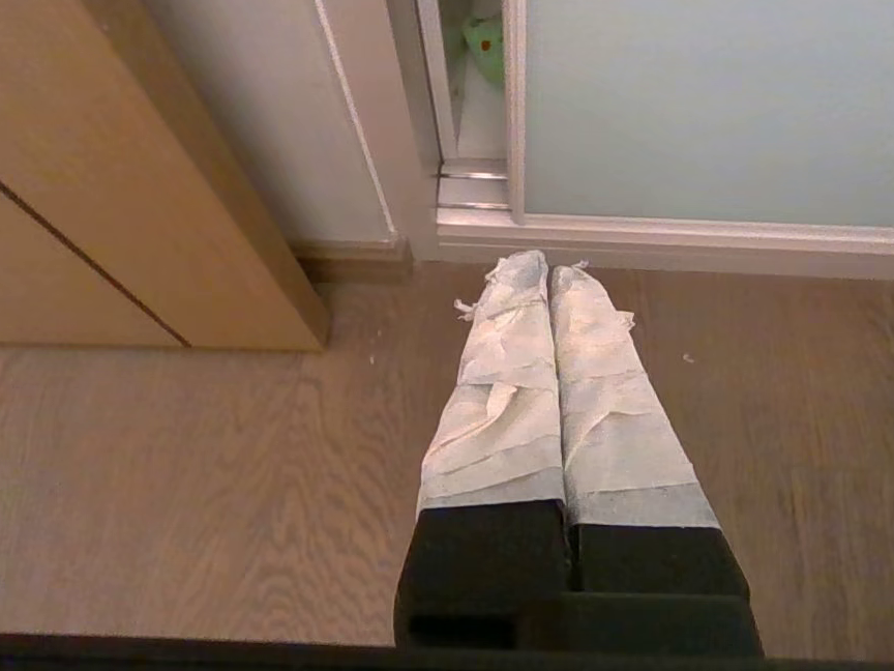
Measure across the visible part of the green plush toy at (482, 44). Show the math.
Physical size ≈ 6.4 cm
Endpoints: (482, 19), (484, 77)
Size in the image = √((484 - 482)² + (77 - 19)²) = 58 px
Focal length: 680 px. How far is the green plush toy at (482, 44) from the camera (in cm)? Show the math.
Distance from the camera = focal length × physical size / size in the image = 680 × 6.4 / 58 = 75.0 cm
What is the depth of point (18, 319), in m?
0.711
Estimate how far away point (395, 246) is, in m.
0.768
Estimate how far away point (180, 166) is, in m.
0.453
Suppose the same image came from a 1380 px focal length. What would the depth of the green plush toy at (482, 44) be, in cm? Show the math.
Distance from the camera = focal length × physical size / size in the image = 1380 × 6.4 / 58 = 152.3 cm
